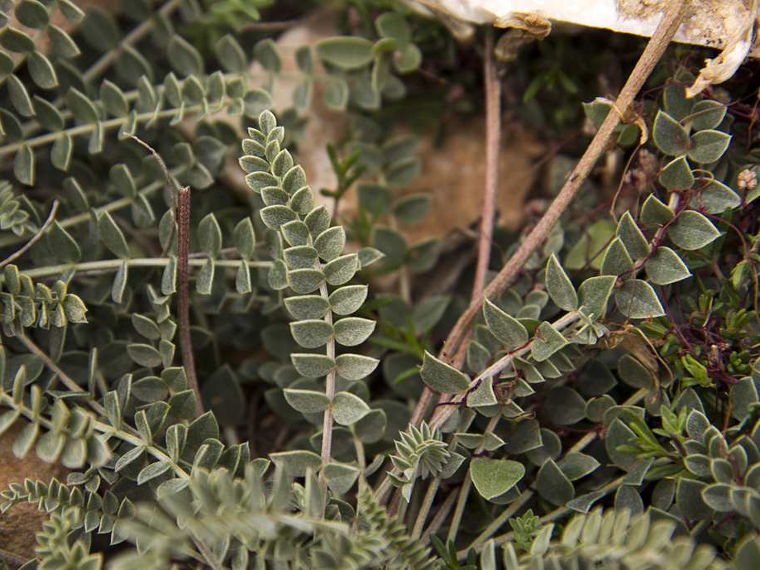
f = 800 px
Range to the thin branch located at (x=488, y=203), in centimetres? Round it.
~21 cm
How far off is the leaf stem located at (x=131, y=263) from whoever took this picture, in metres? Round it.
~0.18 m
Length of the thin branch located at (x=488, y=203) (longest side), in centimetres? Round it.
~10 cm
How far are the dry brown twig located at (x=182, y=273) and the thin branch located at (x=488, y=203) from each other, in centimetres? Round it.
~8 cm
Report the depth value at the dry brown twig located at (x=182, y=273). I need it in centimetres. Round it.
~18 cm
